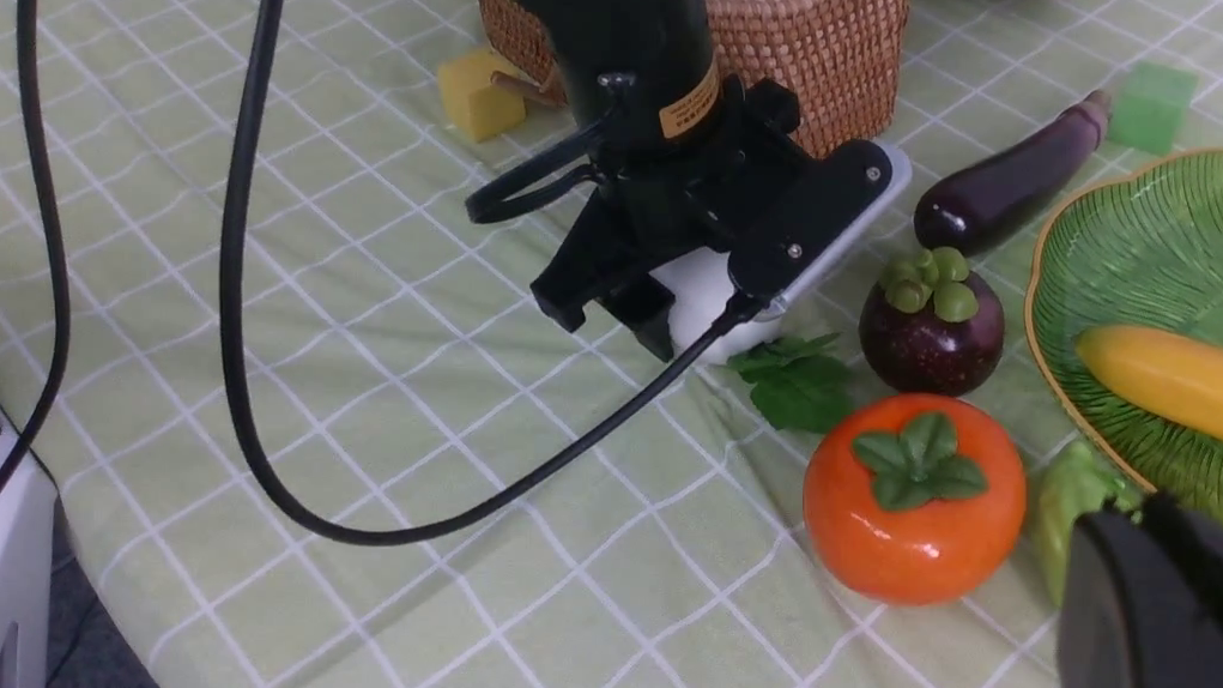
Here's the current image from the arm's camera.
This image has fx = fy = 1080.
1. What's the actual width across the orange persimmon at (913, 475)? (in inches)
3.2
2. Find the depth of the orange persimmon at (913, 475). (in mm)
404
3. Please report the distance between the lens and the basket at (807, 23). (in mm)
516
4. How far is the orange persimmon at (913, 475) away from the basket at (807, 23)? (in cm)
23.1
